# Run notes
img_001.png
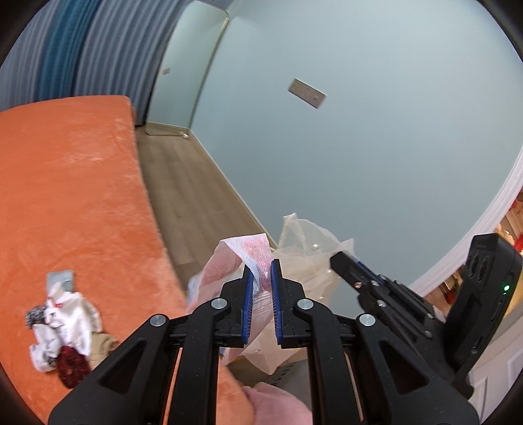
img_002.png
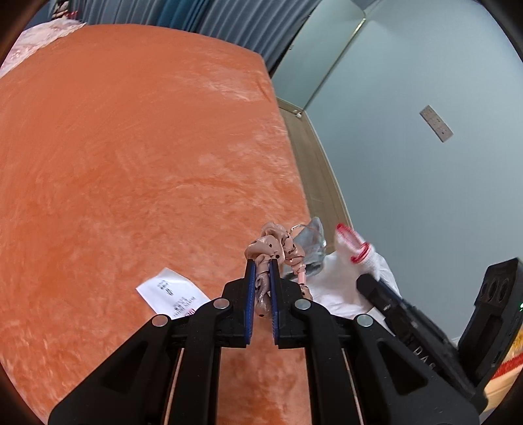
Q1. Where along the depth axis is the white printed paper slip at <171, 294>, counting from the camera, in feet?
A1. about 0.7 ft

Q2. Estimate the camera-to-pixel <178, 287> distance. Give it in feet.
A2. about 0.7 ft

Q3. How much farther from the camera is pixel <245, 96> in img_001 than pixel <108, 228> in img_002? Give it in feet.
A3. 3.5 ft

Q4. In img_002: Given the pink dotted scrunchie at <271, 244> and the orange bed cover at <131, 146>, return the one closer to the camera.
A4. the pink dotted scrunchie

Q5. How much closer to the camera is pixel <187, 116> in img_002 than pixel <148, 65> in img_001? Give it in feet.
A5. 2.5 ft

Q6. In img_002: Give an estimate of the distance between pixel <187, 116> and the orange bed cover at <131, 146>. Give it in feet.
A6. about 0.5 ft

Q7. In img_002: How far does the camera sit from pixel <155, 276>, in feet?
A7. about 0.8 ft

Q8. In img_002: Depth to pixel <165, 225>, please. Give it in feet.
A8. about 0.9 ft

